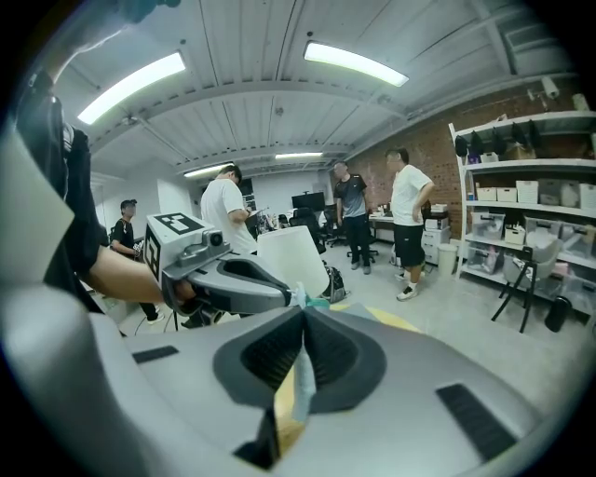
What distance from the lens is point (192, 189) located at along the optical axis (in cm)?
362.9

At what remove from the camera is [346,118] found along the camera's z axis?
235.4 cm

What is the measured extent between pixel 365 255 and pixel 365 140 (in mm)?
3210

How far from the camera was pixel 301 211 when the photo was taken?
269.3 centimetres

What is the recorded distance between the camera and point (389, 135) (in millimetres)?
2414

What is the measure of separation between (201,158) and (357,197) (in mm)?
3729

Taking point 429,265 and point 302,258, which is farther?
point 429,265

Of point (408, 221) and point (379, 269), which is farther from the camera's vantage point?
point (379, 269)

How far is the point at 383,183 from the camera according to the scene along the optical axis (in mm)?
3084

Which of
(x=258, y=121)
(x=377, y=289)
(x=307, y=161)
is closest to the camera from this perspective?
(x=377, y=289)

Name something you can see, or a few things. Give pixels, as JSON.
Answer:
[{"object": "teal strip", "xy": [301, 382]}]

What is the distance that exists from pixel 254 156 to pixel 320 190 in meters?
2.88

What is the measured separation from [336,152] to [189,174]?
13.121 feet

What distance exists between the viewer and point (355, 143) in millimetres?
3649

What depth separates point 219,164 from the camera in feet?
8.92

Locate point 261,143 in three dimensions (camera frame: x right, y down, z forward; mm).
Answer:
(-1013, -2287, 2979)

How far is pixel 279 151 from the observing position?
336.6 centimetres

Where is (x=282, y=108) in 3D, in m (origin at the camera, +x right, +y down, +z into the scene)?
(-0.343, -2.186, 1.887)
